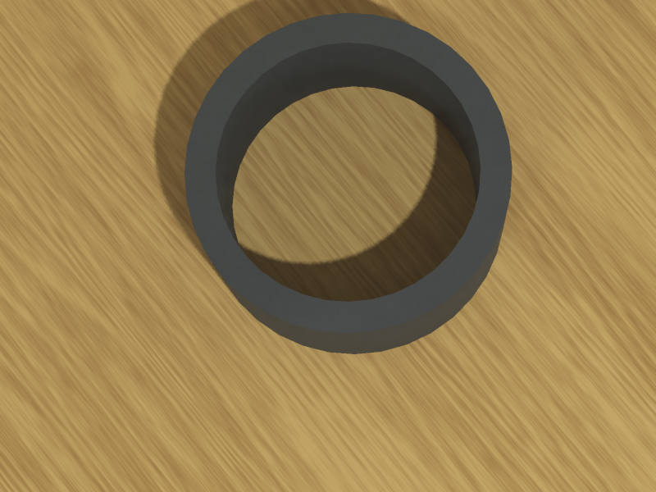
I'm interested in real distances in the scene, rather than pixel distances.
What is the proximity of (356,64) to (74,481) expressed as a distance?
0.154 m

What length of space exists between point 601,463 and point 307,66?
14.9 cm

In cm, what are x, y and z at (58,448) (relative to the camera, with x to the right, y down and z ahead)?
(-8.3, 6.2, 57.1)

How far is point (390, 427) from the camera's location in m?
0.567

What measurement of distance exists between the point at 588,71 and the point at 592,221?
0.157ft

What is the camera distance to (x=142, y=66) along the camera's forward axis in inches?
23.28

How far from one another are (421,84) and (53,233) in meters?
0.125

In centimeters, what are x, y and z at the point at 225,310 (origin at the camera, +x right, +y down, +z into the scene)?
(-3.2, 2.0, 57.6)

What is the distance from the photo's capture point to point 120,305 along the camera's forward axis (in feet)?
1.895

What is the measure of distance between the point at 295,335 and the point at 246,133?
0.066 metres

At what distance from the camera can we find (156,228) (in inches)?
22.89

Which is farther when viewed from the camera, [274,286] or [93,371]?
[93,371]

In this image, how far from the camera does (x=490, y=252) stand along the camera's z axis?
1.742 ft

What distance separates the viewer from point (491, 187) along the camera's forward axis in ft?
1.737

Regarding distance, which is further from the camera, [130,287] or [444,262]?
[130,287]

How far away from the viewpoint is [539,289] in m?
0.572

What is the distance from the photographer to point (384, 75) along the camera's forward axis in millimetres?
568

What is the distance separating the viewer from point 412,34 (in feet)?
1.768

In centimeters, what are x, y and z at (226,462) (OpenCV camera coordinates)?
(-3.1, 6.6, 56.7)

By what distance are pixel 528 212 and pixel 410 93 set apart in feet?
0.171
